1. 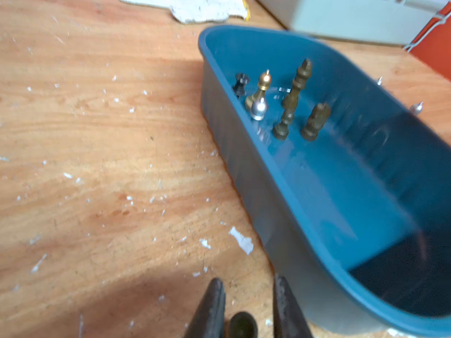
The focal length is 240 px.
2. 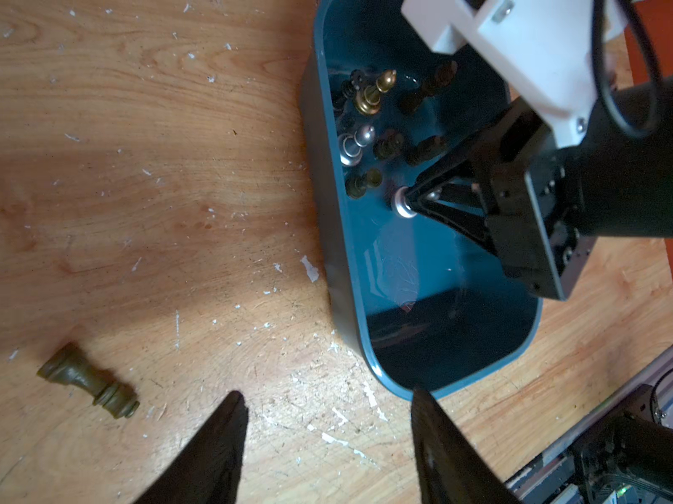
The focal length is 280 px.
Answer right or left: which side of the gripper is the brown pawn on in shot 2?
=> left
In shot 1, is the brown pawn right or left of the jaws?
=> right
